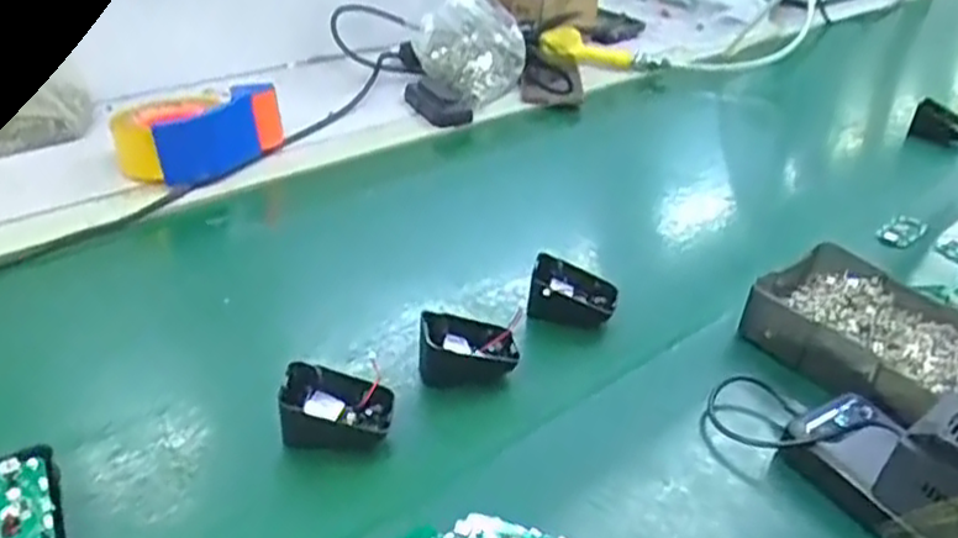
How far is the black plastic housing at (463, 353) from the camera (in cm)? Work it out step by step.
Opposite edges: (418, 352), (519, 352)
Physical size ≈ 7.0 cm
Size in pixels = 519 − 418 = 101 px
Focal length ≈ 820 px
Distance = focal length × physical size / size in pixels = 820 × 7.0 / 101 = 56.8 cm
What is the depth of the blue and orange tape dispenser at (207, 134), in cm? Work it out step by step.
Opposite edges: (115, 154), (282, 122)
Physical size ≈ 16.5 cm
Size in pixels = √((282 − 115)² + (154 − 122)²) = 170 px
Distance = focal length × physical size / size in pixels = 820 × 16.5 / 170 = 79.6 cm
